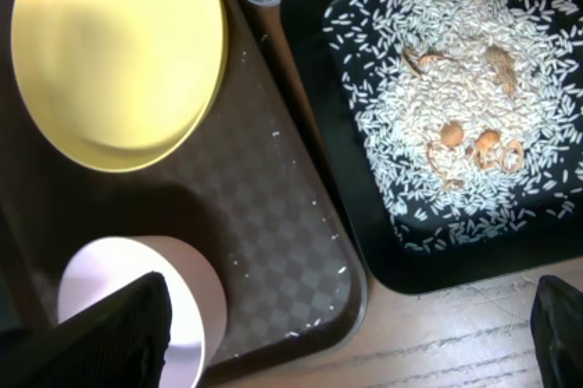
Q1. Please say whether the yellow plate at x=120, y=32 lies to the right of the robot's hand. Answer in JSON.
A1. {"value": false}

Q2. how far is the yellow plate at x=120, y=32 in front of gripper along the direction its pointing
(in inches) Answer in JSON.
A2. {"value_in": 10.3}

